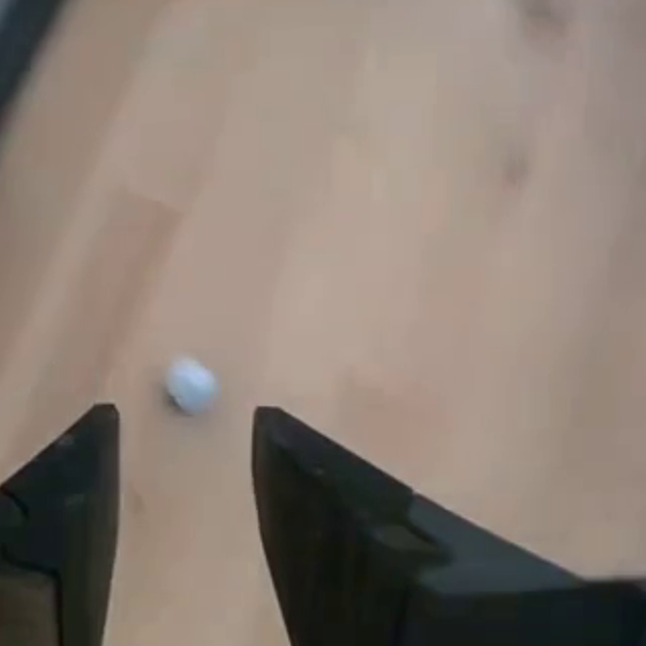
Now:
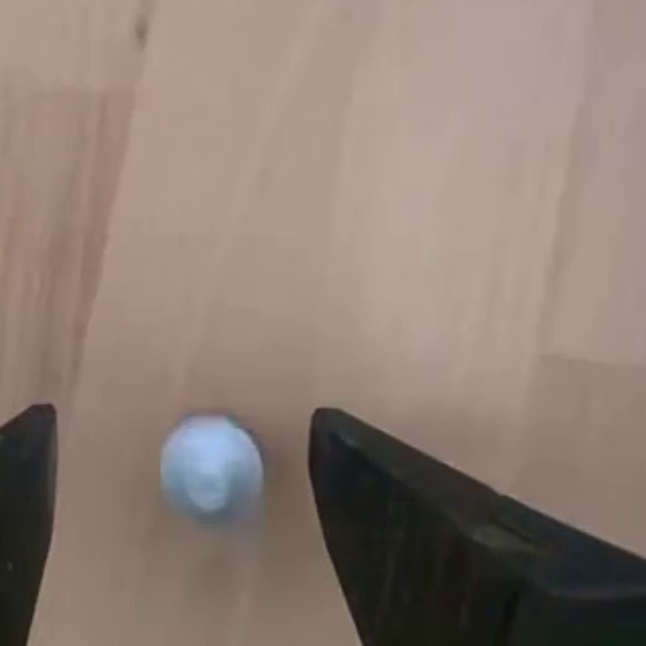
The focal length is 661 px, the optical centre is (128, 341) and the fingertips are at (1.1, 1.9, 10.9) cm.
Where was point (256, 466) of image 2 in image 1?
[214, 392]
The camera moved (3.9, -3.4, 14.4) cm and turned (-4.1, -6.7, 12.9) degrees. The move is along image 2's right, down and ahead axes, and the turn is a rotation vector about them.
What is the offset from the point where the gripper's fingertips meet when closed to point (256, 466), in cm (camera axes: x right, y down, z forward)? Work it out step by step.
In image 1: (214, 392)
Lens distortion: small
With the camera's turn undone = (214, 392) rotated by (4.1, 6.7, -12.9) degrees = (297, 316)
Parallax in y = 316 - 466 = -150 px
Pixels from centre = 316 - 341 = -25 px
Depth = (focal length * move down - pixels from centre * move ahead) / parallax = (661 * (-3.4) - (-25) * 14.4) / (-150) = (-2247.4 - (-360)) / (-150) = -1887.4 / (-150) = 12.6 cm
Right of the camera = (x - centre x) * depth / focal length = (256 - 128) * 12.6 / 661 = 2.4 cm
Down from the camera = (y - centre y) * depth / focal length = (466 - 341) * 12.6 / 661 = 2.4 cm
Offset = (right, down, depth) - fingertips = (2.4, 2.4, 12.6) - (1.1, 1.9, 10.9) = (1.3, 0.5, 1.7) cm
Between the fingers? maybe
